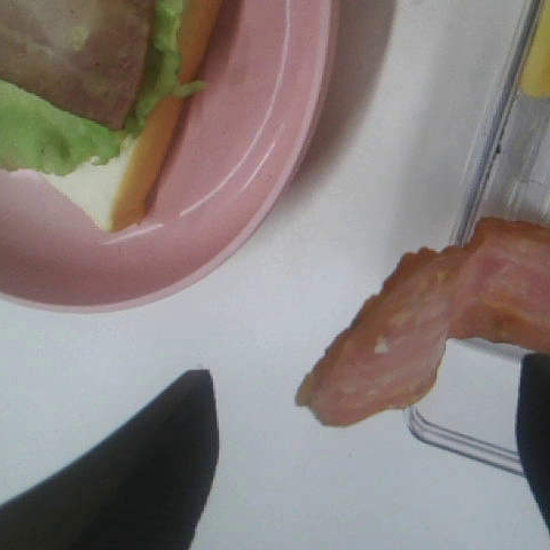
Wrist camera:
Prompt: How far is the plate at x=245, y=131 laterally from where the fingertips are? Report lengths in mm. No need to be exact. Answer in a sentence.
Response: Measured left/right from the fingertips, the plate sits 35 mm left.

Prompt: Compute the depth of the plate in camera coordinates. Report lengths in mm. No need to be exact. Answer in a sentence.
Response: The range from the camera to the plate is 192 mm.

